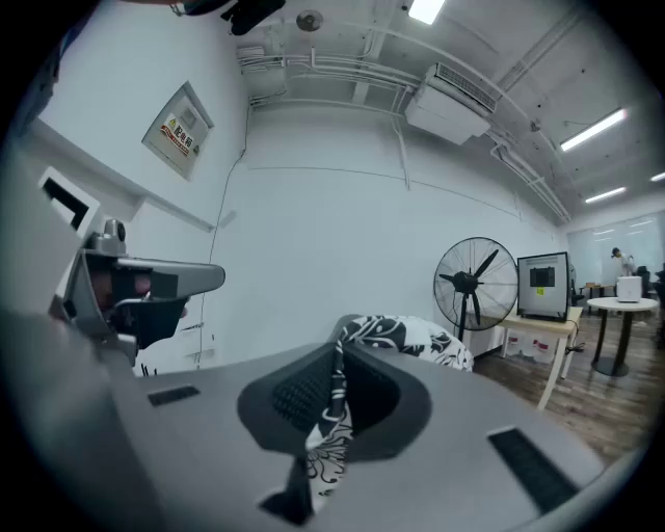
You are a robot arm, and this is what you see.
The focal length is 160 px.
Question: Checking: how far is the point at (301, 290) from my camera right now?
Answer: 127.1 centimetres

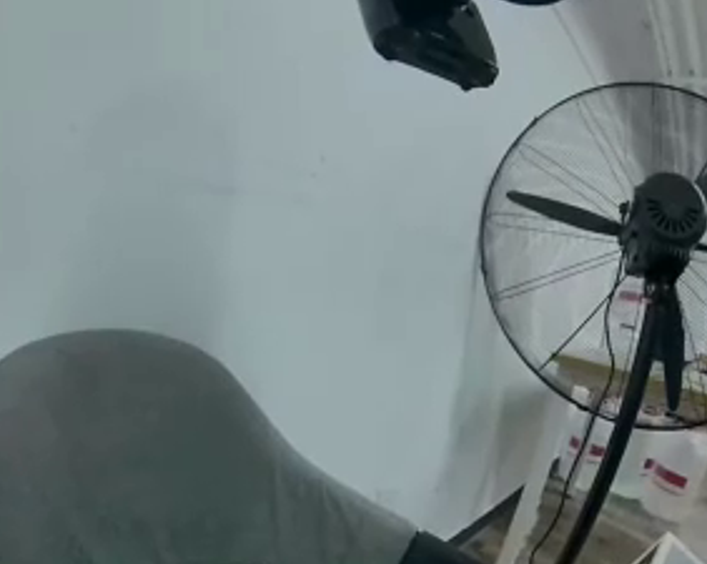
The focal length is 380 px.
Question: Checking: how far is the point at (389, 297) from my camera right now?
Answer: 74.0 centimetres

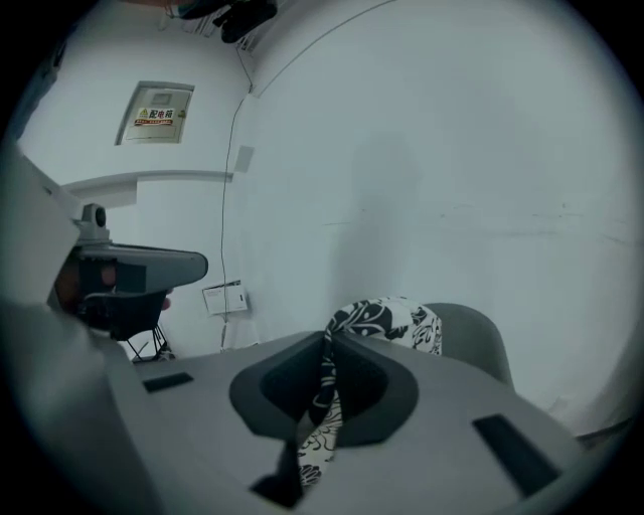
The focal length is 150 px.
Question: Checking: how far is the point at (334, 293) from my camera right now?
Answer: 60.1 centimetres

